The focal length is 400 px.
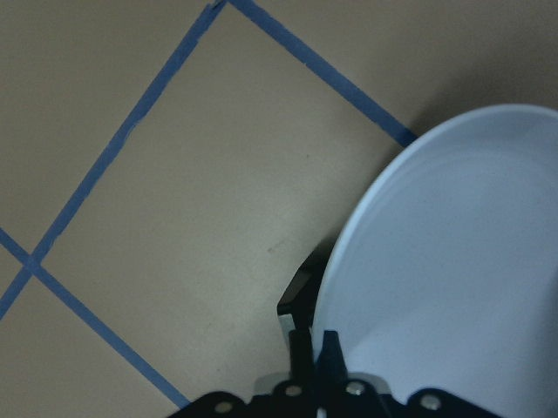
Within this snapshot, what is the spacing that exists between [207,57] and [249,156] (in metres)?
0.067

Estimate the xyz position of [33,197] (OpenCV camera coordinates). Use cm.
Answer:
(-17.5, -0.9, 28.5)

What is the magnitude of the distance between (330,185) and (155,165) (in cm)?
11.5

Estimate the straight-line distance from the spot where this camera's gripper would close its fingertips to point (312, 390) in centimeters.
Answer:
4.6

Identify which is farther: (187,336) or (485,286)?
(187,336)

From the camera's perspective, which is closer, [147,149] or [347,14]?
[347,14]

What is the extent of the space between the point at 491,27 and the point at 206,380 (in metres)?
0.282

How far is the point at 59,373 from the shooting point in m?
0.297

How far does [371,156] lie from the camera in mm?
243

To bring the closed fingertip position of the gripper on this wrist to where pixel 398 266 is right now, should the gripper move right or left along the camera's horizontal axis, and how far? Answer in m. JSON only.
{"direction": "right", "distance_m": 0.046}

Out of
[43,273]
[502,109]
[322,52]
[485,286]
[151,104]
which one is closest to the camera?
[502,109]

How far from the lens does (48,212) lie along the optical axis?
28.4 centimetres

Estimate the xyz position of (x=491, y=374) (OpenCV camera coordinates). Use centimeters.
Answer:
(11.5, 9.0, 22.1)

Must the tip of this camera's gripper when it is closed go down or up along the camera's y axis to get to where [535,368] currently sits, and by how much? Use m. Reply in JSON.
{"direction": "down", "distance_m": 0.030}

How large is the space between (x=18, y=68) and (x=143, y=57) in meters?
0.092

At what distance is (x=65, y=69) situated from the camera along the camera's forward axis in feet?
0.885

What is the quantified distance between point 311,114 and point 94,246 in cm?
17.4

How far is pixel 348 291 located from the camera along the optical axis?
0.619 ft

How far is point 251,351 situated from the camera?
270 millimetres

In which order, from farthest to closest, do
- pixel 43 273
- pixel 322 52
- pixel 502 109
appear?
1. pixel 43 273
2. pixel 322 52
3. pixel 502 109

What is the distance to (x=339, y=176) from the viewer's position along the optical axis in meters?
0.248

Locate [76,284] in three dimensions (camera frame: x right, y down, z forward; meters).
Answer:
(-0.145, 0.052, 0.286)

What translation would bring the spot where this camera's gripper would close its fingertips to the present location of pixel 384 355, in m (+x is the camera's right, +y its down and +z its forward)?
(0.039, 0.015, 0.043)

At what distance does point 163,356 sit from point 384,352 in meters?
0.158

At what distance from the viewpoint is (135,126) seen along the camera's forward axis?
10.47 inches

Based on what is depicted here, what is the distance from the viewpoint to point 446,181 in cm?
19.4
